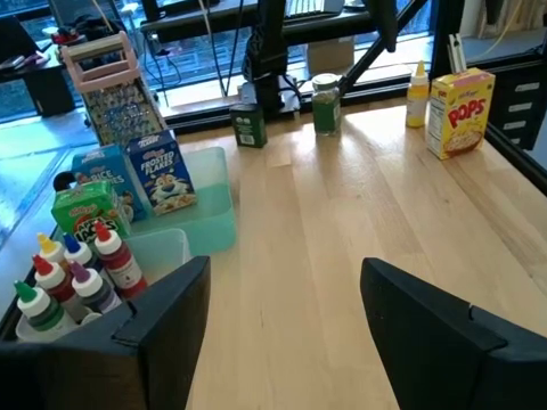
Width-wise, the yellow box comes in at 8.5cm.
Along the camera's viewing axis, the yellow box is 53.2cm out.
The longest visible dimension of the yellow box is 12.7cm.
